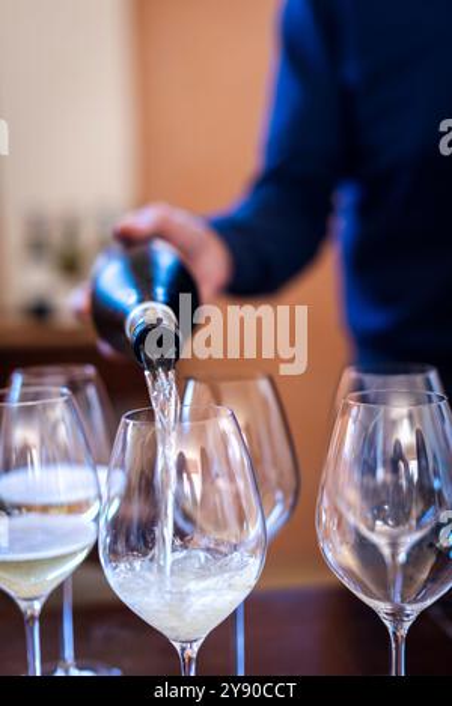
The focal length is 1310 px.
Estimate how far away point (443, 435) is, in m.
0.79
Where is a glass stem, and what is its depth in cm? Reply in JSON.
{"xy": [67, 628], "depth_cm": 92.8}
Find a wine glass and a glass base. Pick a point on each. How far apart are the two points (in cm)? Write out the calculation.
Wine glass: at (100, 452), depth ≈ 97.7 cm
Glass base: at (80, 669), depth ≈ 89.8 cm
Offset across the image ≈ 14.3 cm
Depth offset = 97.7 - 89.8 = 7.9 cm
Distance = √(offset across the image² + depth offset²) = √(14.3² + 7.9²) = 16.3 cm
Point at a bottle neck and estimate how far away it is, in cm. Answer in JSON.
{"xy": [154, 334], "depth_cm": 81.8}
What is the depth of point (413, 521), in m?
0.79
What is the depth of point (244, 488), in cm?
78.2
